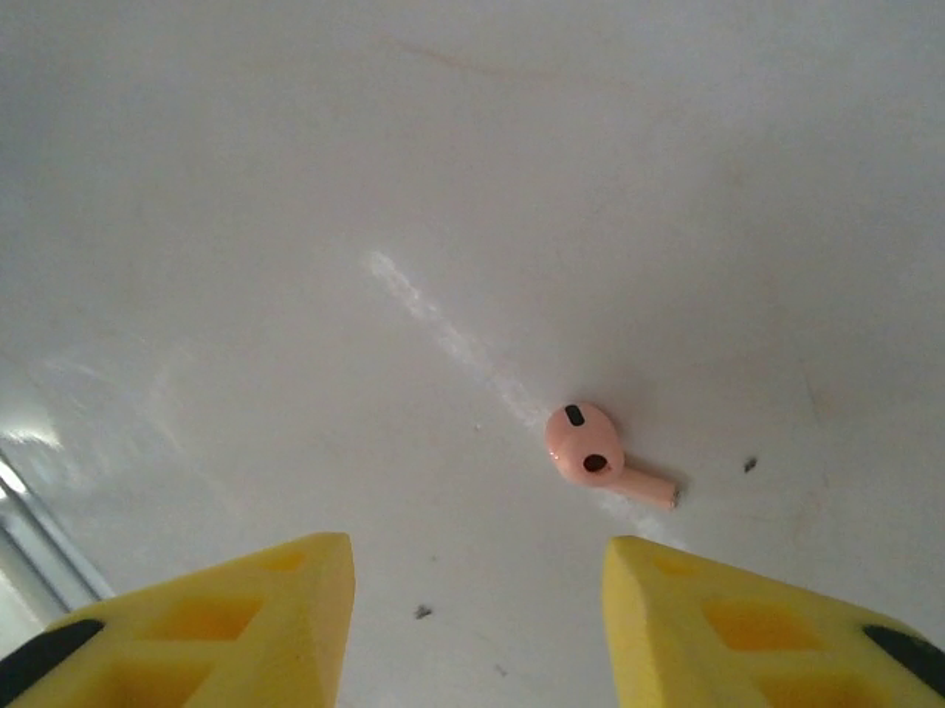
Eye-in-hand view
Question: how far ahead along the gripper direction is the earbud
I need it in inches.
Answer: 1.2

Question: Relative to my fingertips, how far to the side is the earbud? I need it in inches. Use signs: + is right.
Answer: +0.9

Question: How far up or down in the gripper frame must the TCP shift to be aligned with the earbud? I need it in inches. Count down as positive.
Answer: -0.1

